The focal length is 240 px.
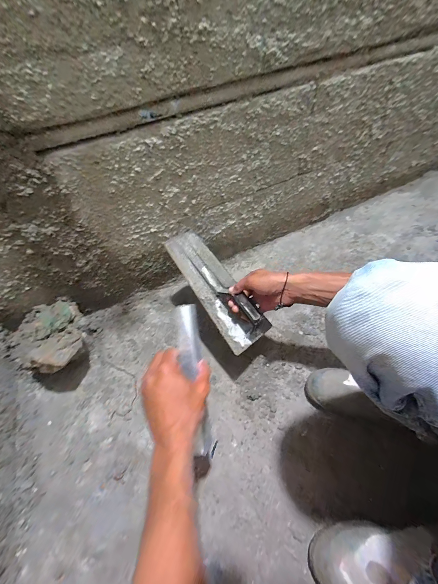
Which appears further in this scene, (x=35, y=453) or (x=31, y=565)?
(x=35, y=453)

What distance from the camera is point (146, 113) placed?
1.349 feet

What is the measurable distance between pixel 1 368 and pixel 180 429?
21.79 inches

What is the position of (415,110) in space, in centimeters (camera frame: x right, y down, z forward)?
(51.5, -47.4, 63.9)

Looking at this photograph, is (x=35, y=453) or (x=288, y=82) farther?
(x=35, y=453)

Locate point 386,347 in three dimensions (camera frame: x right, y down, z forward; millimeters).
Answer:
(118, 39, 172)

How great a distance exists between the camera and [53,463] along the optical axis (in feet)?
1.705

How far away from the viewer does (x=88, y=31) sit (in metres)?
0.312

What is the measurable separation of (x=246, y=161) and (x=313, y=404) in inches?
22.42

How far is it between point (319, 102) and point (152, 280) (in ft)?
1.886

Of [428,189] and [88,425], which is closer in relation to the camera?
[88,425]

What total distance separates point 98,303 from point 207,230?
1.196 feet

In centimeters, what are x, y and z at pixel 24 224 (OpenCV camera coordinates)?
(-35.9, -12.4, 45.1)

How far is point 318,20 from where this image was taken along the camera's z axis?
1.326ft

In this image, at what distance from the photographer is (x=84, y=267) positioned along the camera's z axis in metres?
0.574

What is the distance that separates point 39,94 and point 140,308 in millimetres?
492

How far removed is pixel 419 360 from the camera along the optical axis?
161mm

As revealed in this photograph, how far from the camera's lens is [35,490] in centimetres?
48.8

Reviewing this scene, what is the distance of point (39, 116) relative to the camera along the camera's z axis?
0.352 metres

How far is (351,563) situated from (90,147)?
0.797 m

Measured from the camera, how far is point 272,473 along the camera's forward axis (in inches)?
19.33

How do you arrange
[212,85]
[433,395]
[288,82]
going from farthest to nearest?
[288,82] → [212,85] → [433,395]

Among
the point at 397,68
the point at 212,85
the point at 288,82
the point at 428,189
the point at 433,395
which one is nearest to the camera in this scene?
the point at 433,395
